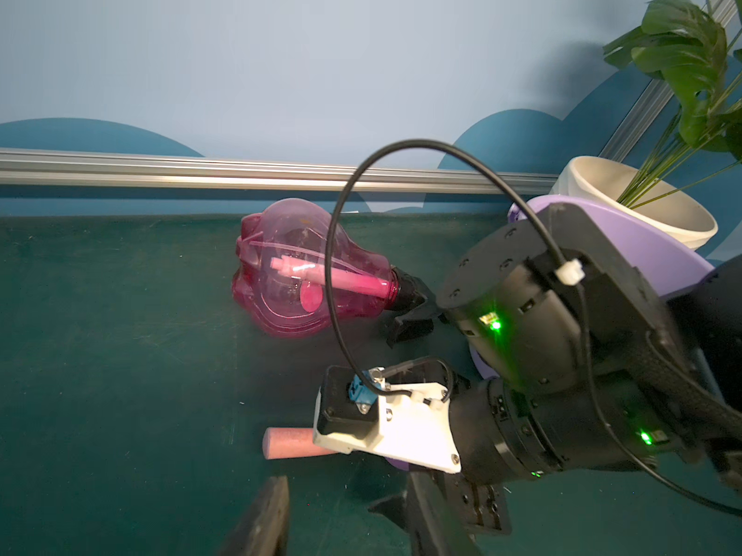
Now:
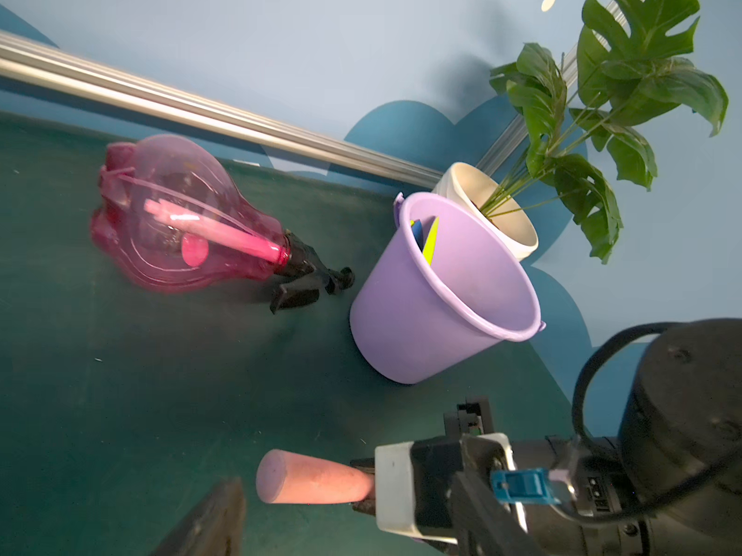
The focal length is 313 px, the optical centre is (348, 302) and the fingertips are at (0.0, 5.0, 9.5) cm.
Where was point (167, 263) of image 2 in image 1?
[291, 311]
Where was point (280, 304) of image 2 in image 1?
[396, 338]
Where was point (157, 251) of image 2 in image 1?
[282, 301]
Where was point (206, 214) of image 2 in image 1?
[320, 262]
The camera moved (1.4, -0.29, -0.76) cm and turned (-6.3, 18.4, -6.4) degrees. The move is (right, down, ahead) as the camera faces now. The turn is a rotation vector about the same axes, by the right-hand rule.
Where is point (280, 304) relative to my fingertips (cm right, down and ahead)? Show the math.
Same point in image 1: (396, 338)
Lens distortion: small
Corrected for the turn = (396, 338) rotated by (6.3, -18.4, 6.4) degrees = (292, 303)
Parallax in x = 292 − 280 = 12 px
Pixels from centre = 292 − 348 = -56 px
Depth = (focal length × move right − pixels from centre × move ahead) / parallax = (313 × 1.4 − (-56) × (-0.76)) / 12 = (438.2 − 42.56) / 12 = 395.64 / 12 = 33.0 cm
Right of the camera = (x − centre x) × depth / focal length = (280 − 348) × 33.0 / 313 = -7.2 cm
Down from the camera = (y − centre y) × depth / focal length = (304 − 302) × 33.0 / 313 = 0.2 cm
From the fingertips = (right, down, depth) − fingertips = (-7.2, 0.2, 33.0) − (0.0, 5.0, 9.5) = (-7.2, -4.8, 23.5) cm
Between the fingers? no
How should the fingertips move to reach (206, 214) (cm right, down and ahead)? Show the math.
Same point in image 1: (320, 262)
Lens distortion: small
Corrected for the turn = (320, 262) rotated by (6.3, -18.4, 6.4) degrees = (218, 212)
Parallax in x = 218 − 206 = 12 px
Pixels from centre = 218 − 348 = -130 px
Depth = (focal length × move right − pixels from centre × move ahead) / parallax = (313 × 1.4 − (-130) × (-0.76)) / 12 = (438.2 − 98.8) / 12 = 339.4 / 12 = 28.3 cm
Right of the camera ≈ -12.9 cm
Down from the camera ≈ -7.4 cm
From the fingertips = (right, down, depth) − fingertips = (-12.9, -7.4, 28.3) − (0.0, 5.0, 9.5) = (-12.9, -12.4, 18.8) cm
Between the fingers? no
